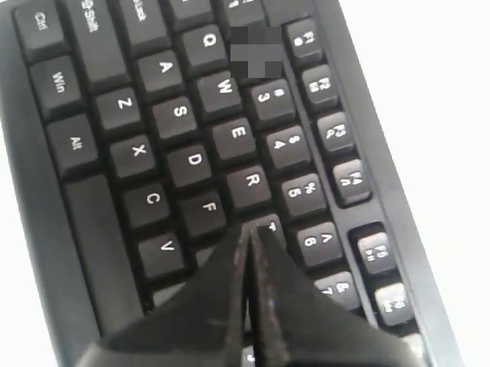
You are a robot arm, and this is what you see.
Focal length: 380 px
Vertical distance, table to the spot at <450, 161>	0.0 centimetres
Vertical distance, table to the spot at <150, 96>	1.6 centimetres
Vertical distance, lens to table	15.9 centimetres
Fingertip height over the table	3.7 centimetres
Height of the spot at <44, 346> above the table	0.0 centimetres
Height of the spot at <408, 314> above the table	2.0 centimetres
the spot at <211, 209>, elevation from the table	1.7 centimetres
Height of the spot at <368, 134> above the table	1.6 centimetres
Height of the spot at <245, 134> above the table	1.8 centimetres
